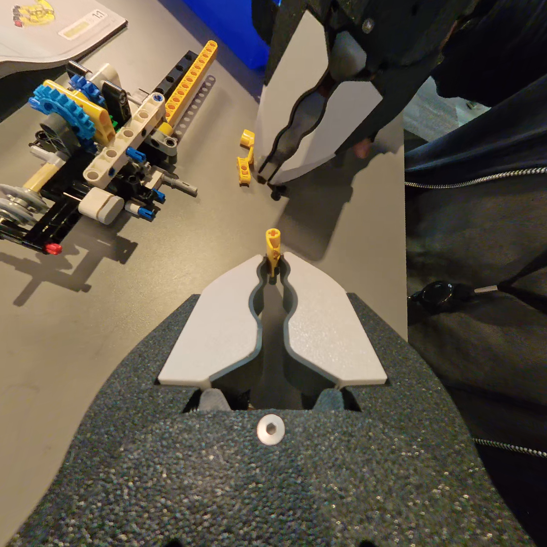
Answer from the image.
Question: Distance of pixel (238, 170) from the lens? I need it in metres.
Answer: ~0.19m

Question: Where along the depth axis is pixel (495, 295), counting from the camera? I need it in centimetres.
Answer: ~18cm

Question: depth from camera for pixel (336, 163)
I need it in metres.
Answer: ~0.23m

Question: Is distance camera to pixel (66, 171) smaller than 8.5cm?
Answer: no

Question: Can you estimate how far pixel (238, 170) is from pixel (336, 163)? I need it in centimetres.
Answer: ~10cm

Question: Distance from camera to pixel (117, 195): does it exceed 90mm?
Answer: yes

